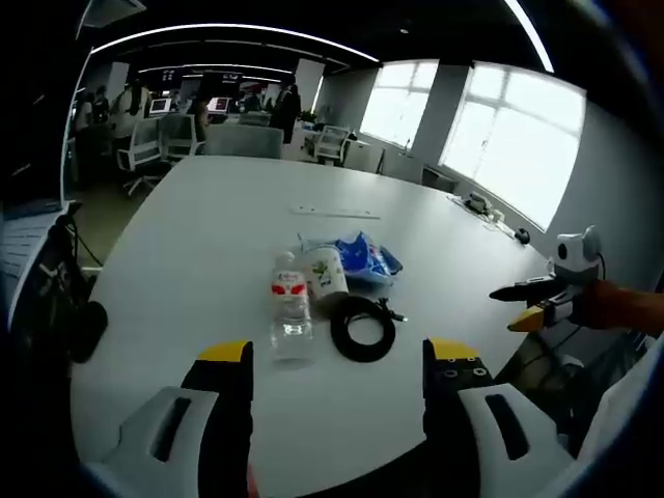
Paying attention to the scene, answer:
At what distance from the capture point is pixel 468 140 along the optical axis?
7.502 ft

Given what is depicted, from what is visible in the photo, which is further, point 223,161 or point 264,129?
point 264,129

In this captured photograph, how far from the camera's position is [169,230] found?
0.368 m

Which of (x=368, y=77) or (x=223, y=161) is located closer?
(x=223, y=161)

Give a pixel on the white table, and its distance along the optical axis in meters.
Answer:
(197, 228), 0.405 meters

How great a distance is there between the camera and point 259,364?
0.226 m

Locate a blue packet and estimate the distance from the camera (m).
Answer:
(365, 256), 0.409 m

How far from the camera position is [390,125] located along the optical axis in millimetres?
3569

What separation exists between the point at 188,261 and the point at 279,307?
0.203m

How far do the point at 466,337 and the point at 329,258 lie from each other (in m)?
0.304

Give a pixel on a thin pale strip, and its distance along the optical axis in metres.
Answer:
(333, 213), 0.641 metres

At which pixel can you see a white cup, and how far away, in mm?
[326, 274], 317 mm

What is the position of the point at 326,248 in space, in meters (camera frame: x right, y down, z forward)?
(-0.019, 0.002, 0.347)

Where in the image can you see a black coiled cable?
(361, 328)

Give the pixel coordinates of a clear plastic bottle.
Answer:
(289, 308)

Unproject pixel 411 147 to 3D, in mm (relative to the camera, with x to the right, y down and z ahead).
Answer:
(1170, -1588, 3121)

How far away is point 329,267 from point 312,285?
0.037 m

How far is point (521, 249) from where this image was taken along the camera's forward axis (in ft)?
3.467

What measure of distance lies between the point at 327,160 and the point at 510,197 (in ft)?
9.036

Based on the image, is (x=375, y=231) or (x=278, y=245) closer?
(x=278, y=245)

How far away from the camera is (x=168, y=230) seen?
367mm

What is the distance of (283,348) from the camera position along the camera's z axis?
25.6 centimetres

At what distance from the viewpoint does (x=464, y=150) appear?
2.369 metres
